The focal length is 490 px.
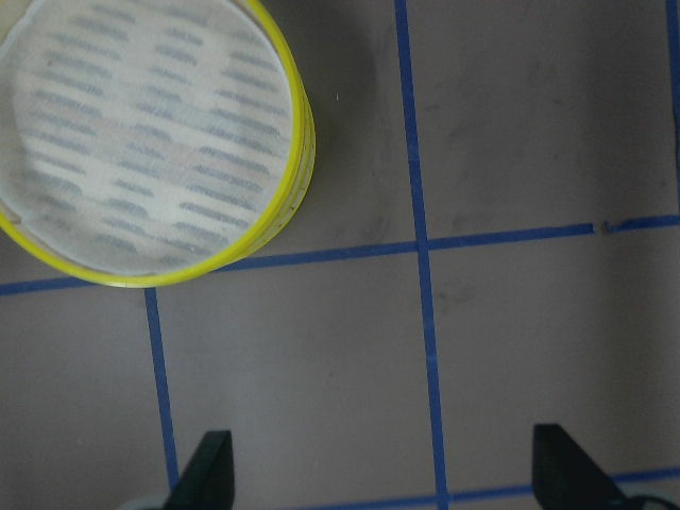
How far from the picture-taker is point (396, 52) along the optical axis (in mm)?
422

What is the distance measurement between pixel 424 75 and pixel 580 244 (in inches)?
8.03

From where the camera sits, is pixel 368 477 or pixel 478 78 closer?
pixel 478 78

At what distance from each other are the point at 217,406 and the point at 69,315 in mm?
154

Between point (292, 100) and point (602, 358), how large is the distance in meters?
0.358

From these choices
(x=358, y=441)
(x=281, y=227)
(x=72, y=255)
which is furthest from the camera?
(x=358, y=441)

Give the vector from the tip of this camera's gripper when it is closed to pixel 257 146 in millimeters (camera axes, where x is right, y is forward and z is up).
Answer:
(-73, 183, 134)

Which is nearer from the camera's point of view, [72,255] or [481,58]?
[72,255]

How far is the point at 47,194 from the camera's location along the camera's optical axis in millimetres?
340

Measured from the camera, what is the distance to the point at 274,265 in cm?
43.5

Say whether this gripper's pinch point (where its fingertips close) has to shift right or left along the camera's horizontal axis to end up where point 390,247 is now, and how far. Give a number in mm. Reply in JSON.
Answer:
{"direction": "right", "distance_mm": 28}

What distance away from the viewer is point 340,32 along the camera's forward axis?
1.378 feet

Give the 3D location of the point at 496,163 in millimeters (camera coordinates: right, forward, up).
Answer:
(132, 431, 78)

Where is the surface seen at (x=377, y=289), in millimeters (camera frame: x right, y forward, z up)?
(28, 438, -34)

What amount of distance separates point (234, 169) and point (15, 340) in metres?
0.272

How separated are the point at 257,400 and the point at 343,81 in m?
0.293

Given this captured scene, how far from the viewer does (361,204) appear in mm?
432

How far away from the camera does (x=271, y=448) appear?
44.8 centimetres

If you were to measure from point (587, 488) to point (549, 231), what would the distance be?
355 mm

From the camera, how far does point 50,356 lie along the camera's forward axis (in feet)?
1.435

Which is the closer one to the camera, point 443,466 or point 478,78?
point 478,78

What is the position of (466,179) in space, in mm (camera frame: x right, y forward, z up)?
(106, 432, 64)

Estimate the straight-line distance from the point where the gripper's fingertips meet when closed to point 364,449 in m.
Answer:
0.315

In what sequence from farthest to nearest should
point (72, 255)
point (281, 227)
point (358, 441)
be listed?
point (358, 441)
point (281, 227)
point (72, 255)

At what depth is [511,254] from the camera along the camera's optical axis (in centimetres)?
43.8

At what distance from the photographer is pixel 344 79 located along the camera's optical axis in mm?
423

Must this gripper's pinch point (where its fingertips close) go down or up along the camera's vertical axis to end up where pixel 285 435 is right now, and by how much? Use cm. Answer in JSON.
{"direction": "down", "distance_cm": 10.7}
